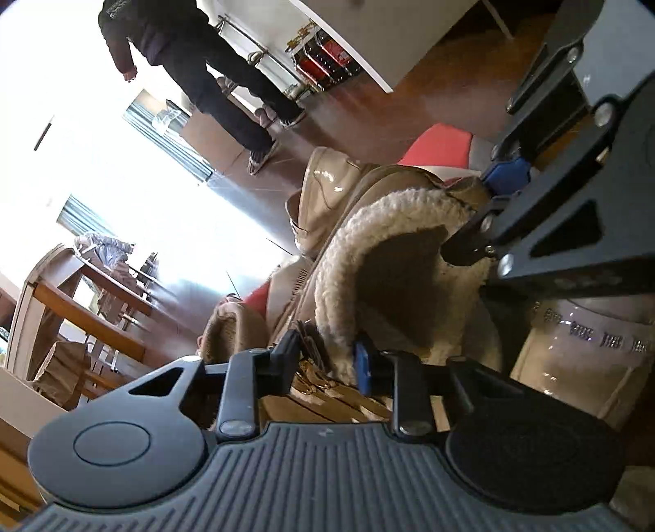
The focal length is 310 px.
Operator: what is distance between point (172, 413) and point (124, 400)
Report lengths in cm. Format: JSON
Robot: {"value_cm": 1.6}
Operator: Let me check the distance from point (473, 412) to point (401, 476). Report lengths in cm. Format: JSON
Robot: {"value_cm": 2.7}
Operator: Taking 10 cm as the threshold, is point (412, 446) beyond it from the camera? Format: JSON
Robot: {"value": false}
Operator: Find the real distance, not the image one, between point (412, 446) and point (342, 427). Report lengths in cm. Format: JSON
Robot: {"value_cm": 1.7}
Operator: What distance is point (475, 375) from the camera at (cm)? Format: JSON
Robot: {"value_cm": 8.4}
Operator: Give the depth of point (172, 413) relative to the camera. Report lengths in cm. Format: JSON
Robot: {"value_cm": 6.2}
